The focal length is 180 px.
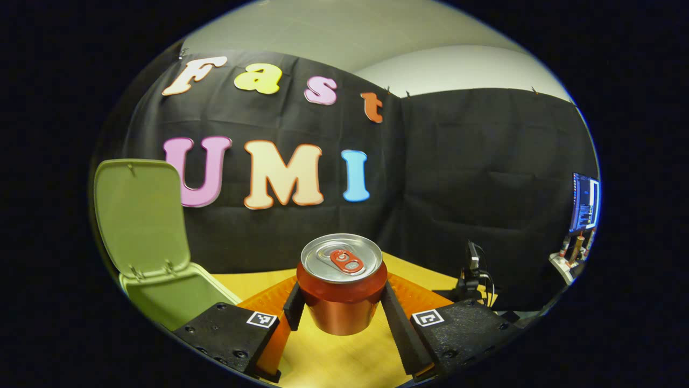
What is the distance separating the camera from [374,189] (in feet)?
3.089

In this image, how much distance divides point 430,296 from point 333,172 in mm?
743

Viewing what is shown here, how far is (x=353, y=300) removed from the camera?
83 millimetres

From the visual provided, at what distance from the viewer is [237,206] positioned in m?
0.553

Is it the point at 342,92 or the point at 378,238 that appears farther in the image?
the point at 378,238

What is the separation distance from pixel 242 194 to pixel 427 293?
0.643m

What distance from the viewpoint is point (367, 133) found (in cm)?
90.8

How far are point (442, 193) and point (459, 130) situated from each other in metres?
0.450

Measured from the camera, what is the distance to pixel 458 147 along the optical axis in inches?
30.90

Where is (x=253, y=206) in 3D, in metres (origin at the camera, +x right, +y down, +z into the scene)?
(-0.338, 0.036, 0.585)

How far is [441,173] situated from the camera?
85.9 centimetres

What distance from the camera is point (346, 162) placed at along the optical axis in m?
0.825

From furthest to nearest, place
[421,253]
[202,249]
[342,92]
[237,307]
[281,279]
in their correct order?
[421,253]
[342,92]
[281,279]
[202,249]
[237,307]

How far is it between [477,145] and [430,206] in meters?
0.501

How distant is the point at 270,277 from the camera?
1.985ft

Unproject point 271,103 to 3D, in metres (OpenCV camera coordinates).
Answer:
(-0.307, -0.460, 0.591)

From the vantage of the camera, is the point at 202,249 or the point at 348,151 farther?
the point at 348,151

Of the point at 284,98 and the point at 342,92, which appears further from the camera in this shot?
the point at 342,92

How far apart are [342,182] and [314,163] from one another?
6.84 inches

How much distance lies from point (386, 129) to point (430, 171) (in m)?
0.402

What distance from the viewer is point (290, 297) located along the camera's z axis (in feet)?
0.289

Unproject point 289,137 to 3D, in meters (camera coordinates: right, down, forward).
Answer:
(-0.225, -0.285, 0.658)

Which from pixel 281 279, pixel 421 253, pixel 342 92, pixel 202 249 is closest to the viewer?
pixel 202 249
